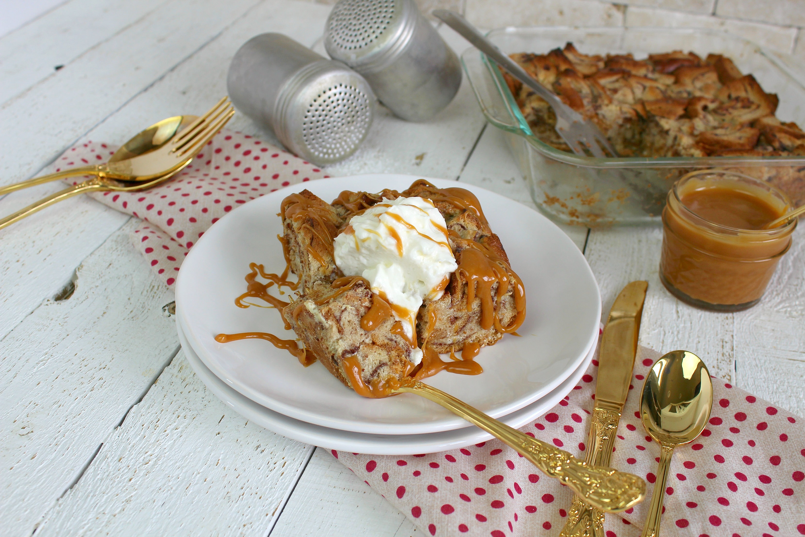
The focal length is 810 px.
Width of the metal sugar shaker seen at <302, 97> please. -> About 6.1 cm
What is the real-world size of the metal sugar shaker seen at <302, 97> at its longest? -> About 10.1 cm
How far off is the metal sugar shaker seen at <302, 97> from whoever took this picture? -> About 51.9 cm
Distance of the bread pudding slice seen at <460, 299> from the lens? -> About 36.9 cm
